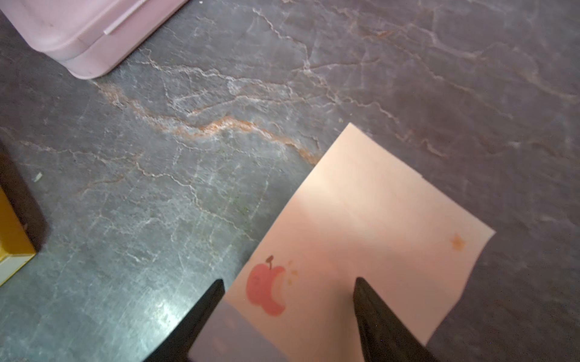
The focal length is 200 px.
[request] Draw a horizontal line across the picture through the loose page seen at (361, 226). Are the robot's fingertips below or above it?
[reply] The robot's fingertips appear below the loose page seen at (361, 226) in the picture.
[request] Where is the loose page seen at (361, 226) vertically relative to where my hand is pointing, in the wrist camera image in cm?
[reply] Shift 1.9 centimetres up to line up.
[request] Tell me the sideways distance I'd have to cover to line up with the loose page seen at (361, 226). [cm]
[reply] 3.9 centimetres right.
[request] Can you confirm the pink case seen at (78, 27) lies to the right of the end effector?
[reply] no
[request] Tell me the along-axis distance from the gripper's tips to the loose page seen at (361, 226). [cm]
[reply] The loose page seen at (361, 226) is 2.2 centimetres ahead.
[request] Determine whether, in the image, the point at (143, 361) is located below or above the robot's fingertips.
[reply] The point at (143, 361) appears below the robot's fingertips in the image.
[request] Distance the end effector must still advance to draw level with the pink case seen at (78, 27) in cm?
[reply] Approximately 6.9 centimetres.
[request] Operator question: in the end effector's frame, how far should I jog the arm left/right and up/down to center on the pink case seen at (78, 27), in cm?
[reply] The in-plane displacement from the gripper axis to the pink case seen at (78, 27) amounts to 11.5 centimetres left and 10.7 centimetres up.
